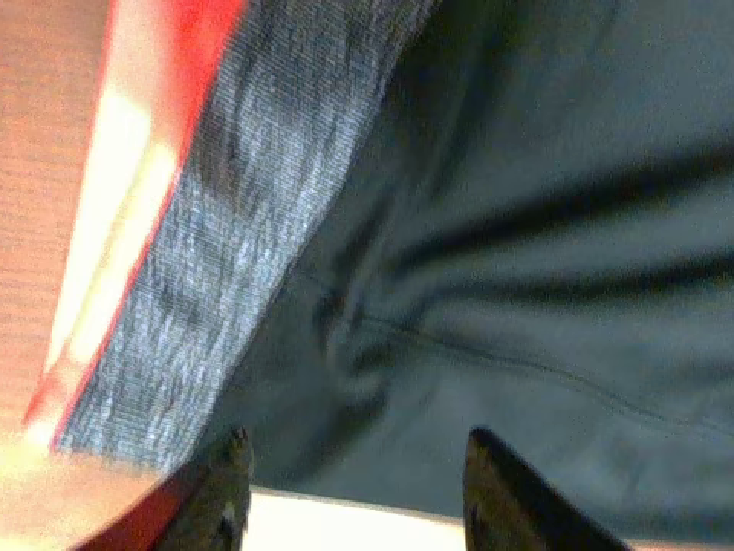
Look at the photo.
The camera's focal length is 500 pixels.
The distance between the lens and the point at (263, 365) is 0.156m.
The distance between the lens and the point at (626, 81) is 0.130m.
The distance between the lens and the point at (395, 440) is 0.177m.
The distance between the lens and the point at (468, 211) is 0.141m.
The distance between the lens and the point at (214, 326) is 0.147m.
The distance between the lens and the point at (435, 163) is 0.134m.
